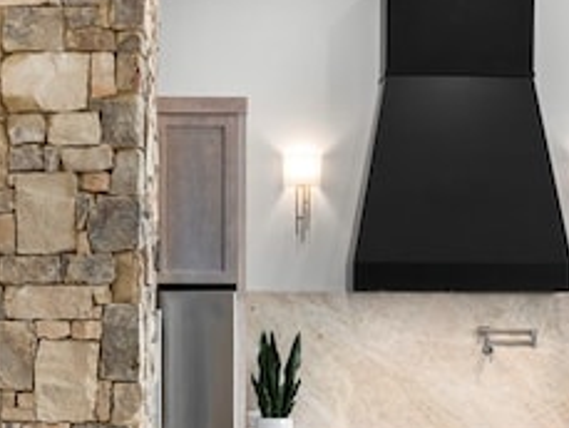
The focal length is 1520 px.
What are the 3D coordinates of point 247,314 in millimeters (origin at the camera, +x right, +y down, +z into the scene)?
(-193, 521, 7867)

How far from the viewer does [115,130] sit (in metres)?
5.16

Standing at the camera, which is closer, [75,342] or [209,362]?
[75,342]

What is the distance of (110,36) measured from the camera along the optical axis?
5189 mm

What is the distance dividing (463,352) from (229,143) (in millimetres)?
1733

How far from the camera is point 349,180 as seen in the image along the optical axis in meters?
7.93

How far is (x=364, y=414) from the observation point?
7.91m

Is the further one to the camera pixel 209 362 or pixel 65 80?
pixel 209 362

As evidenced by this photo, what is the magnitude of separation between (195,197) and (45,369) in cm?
225

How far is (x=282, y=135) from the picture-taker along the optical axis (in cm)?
795

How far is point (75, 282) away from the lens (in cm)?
511

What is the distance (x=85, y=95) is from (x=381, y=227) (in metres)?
2.66

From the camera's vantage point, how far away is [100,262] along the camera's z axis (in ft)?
16.8

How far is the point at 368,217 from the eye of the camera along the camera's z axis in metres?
7.54

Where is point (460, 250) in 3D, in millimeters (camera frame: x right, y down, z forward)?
(861, 178, 7471)

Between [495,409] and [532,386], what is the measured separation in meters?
0.23

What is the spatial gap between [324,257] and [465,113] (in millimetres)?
1037

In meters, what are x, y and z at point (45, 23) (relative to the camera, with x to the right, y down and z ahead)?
(-0.81, -0.64, 5.18)

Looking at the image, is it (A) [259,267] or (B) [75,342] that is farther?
(A) [259,267]

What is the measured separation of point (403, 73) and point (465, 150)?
50cm

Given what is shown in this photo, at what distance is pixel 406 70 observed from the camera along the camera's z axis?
25.3 ft
